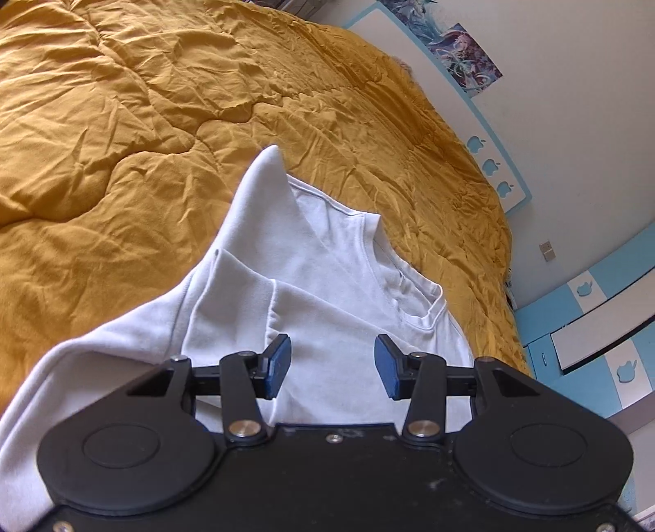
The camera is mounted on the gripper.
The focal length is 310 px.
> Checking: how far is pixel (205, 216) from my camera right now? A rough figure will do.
9 inches
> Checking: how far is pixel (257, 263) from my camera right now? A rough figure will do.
9 inches
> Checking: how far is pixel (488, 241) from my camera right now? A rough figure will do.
54 inches
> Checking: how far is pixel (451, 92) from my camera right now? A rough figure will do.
57 inches
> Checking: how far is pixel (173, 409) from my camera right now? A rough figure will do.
2 inches
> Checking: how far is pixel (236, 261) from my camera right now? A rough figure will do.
8 inches
